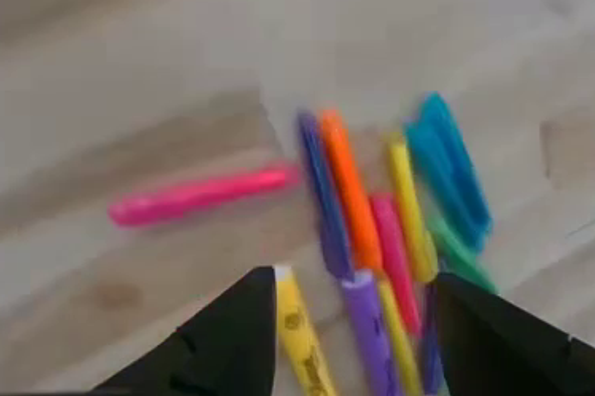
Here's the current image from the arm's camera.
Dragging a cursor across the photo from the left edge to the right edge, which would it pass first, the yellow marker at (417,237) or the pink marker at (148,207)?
the pink marker
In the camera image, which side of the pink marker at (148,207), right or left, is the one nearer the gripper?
right
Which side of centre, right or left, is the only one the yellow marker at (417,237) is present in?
right
